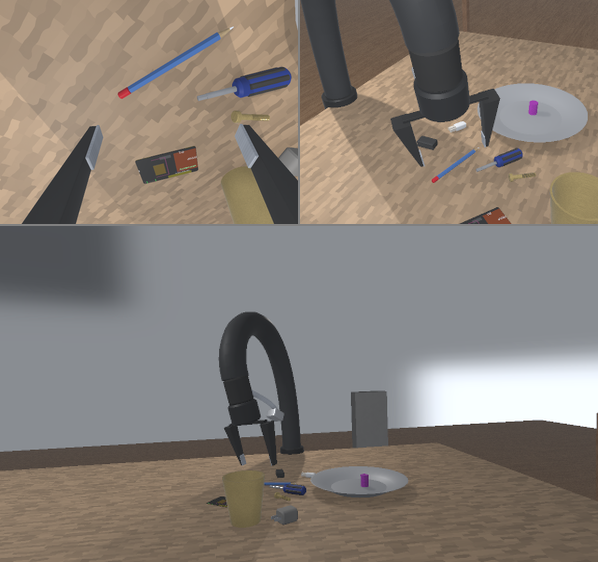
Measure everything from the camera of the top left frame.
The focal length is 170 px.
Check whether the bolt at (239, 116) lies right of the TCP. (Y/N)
Y

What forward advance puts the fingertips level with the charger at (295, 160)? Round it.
0.04 m in the pointing direction.

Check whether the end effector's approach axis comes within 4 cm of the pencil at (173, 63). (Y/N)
Y

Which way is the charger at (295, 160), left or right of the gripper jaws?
right

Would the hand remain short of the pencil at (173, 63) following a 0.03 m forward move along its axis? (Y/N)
Y

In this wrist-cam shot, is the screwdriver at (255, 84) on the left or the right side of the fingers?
right

